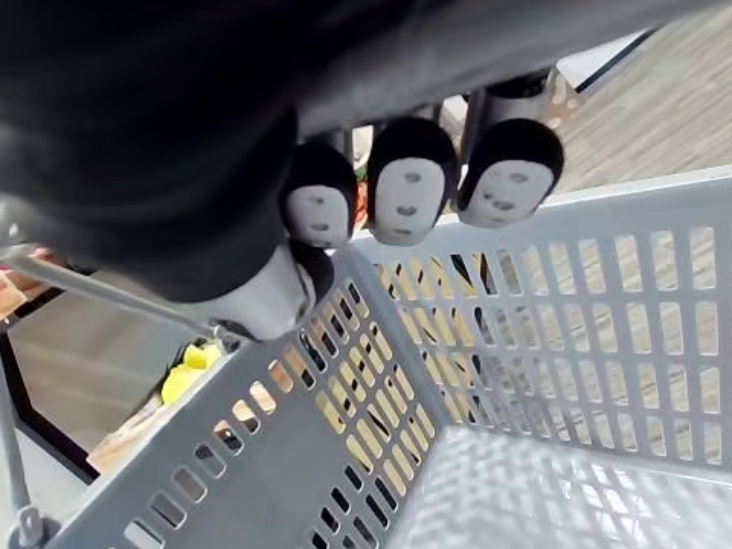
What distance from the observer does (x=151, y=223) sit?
6.1cm

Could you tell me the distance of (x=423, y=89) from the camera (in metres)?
0.06

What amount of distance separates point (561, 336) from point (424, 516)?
16.3 cm

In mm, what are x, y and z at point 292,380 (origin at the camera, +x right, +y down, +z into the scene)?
(-46, 66, 286)

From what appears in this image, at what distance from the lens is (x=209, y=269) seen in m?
0.07

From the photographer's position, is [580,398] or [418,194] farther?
[580,398]

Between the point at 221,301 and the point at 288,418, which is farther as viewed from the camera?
the point at 288,418

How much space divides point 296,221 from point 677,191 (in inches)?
7.56

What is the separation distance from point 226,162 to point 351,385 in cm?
28.6

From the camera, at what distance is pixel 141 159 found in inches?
2.07

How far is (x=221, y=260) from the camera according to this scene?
2.84 inches

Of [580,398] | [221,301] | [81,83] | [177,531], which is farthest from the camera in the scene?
[580,398]

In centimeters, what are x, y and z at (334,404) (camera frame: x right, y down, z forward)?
(-2.2, 8.8, 31.4)

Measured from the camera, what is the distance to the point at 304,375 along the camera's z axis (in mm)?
302

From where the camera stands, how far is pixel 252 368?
0.26 metres

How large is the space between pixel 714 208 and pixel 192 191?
0.747ft

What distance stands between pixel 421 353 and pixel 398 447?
2.88 inches

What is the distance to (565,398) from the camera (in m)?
0.32

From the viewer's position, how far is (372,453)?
340 mm

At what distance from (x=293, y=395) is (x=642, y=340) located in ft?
0.68

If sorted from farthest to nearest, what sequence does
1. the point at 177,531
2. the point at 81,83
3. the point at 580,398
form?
the point at 580,398 > the point at 177,531 > the point at 81,83

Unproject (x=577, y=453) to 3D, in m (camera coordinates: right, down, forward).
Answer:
(0.143, 0.122, 0.332)
